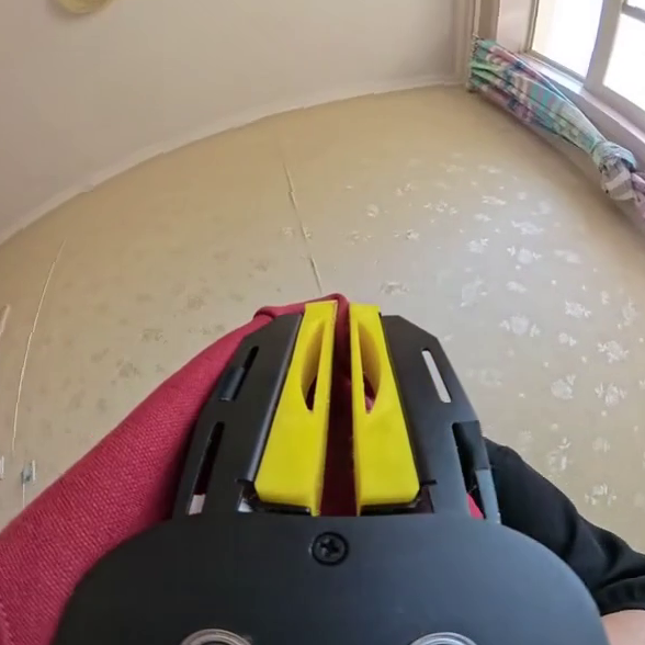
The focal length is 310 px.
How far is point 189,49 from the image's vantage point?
122.9 centimetres

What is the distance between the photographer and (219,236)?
122.1 centimetres

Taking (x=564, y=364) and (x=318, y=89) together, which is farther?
(x=318, y=89)

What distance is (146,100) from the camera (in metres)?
1.393

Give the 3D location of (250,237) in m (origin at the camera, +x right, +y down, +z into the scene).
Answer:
(-0.290, -0.336, 1.185)

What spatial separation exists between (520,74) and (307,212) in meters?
1.372

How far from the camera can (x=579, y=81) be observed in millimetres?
939

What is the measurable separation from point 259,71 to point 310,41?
35.9 cm

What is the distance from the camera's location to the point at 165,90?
1.384m

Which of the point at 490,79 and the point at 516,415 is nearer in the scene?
the point at 516,415

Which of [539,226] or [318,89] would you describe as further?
[318,89]

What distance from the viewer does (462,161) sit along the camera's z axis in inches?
47.64

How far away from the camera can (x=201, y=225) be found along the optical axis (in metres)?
1.277

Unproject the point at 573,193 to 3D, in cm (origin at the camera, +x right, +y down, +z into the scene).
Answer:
(112.5, -57.5, 102.3)

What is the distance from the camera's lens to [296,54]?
140.0 cm

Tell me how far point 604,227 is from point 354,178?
1130 mm

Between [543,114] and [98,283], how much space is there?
7.573ft

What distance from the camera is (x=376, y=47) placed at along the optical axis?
1.425 meters

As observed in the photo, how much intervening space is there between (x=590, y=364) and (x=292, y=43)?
2.125 m

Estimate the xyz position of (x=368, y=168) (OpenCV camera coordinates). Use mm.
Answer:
(199, -695, 1275)

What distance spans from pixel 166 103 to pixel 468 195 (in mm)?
1787
